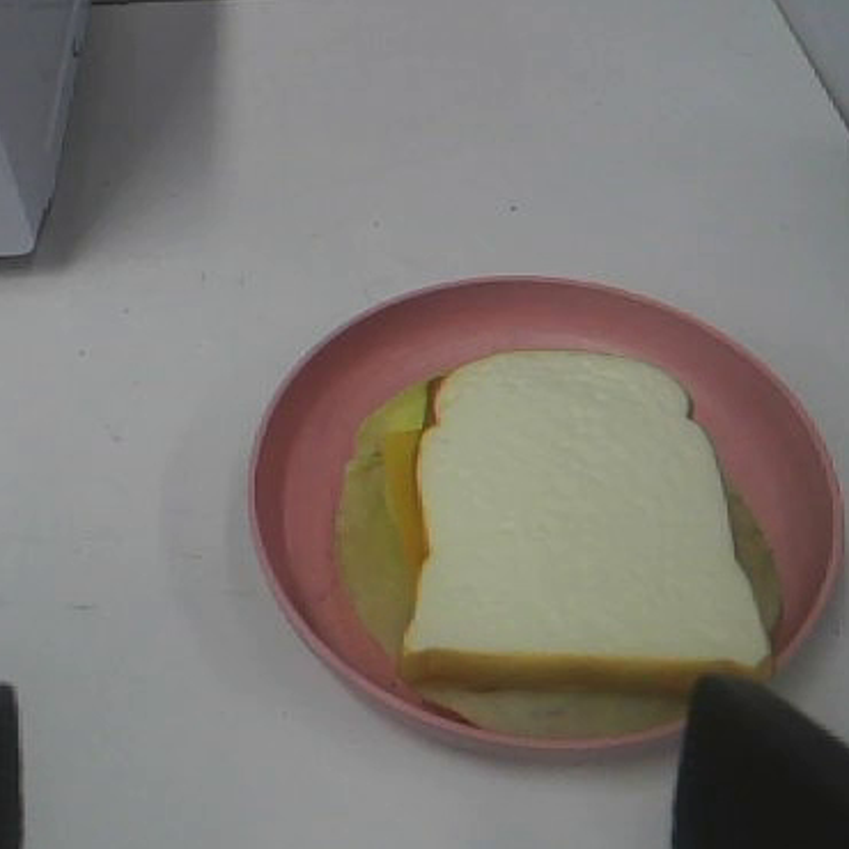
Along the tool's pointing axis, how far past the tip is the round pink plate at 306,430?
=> 12.7 in
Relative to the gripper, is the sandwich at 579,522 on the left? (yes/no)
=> no
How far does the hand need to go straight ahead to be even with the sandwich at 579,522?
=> 9.4 in
